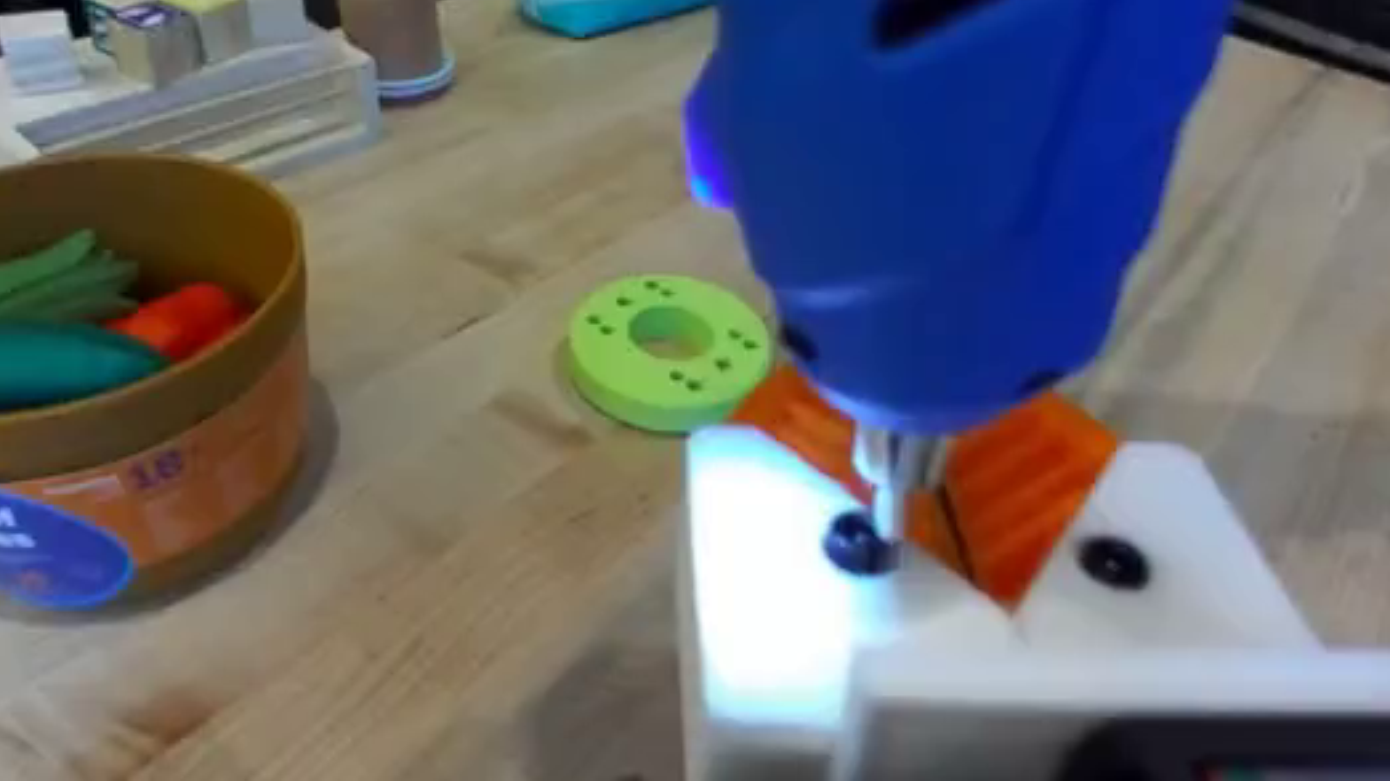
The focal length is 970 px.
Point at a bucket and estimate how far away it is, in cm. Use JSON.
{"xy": [97, 498], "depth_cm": 27.1}
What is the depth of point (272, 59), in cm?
52.0
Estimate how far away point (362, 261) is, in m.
0.47
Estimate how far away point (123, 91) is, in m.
0.48
